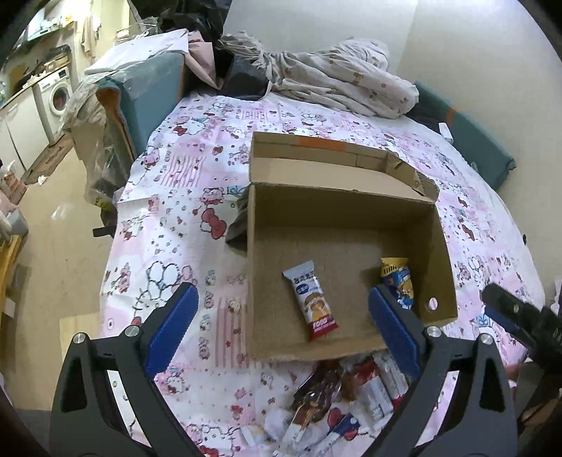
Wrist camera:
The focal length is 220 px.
Looking at the crumpled blanket seen at (337, 84) and the open cardboard box seen at (351, 211), the one further back is the crumpled blanket.
The nearer to the camera, of the dark cloth seen at (239, 225) and point (239, 60), is the dark cloth seen at (239, 225).
Between point (317, 401) and point (381, 354), the one more in the foreground is point (317, 401).
Of point (264, 187) and point (129, 87), the more remote from the camera is point (129, 87).
Of the two, point (360, 63) and point (430, 91), the farther is point (430, 91).
The actual distance between the dark cloth seen at (239, 225) and the crumpled blanket seen at (337, 84) is close to 83.9 cm.
Point (430, 91) and the open cardboard box seen at (351, 211) are 139.3 cm apart.
